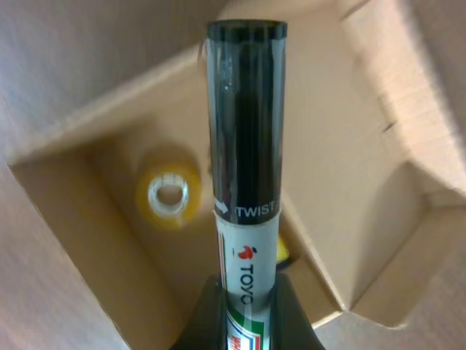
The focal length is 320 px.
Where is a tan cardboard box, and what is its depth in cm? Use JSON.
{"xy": [382, 193], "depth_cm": 24.1}
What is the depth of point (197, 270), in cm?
30.2
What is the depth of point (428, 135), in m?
0.245
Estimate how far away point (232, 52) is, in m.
0.055
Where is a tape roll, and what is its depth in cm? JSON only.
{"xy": [168, 215], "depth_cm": 28.3}
